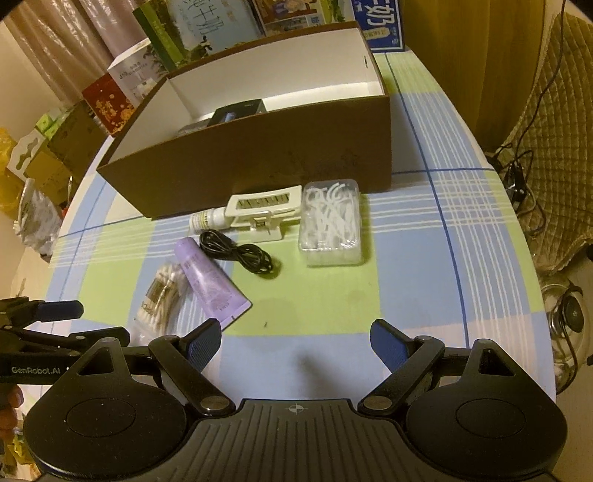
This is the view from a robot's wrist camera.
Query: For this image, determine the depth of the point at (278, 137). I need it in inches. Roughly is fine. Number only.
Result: 9
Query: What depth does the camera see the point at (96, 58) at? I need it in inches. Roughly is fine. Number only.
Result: 38
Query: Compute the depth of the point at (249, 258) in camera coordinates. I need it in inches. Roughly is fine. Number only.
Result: 11
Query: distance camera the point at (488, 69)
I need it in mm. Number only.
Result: 490
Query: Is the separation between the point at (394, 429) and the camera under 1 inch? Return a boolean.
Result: false
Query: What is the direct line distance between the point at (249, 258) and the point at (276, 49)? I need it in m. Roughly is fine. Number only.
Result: 0.33
